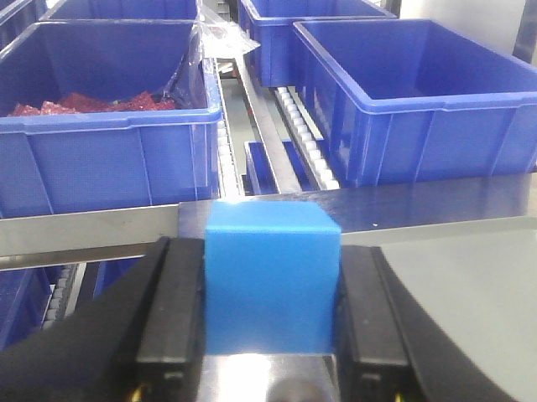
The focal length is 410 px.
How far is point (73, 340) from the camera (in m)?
0.073
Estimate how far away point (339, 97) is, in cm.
69.9
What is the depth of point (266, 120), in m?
0.847
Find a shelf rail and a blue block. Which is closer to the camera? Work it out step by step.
Shelf rail: pixel (83, 229), depth ≈ 59.9 cm
Blue block: pixel (270, 280), depth ≈ 10.2 cm
Compare the depths: 10.2 < 59.9
Closer to the camera: blue block
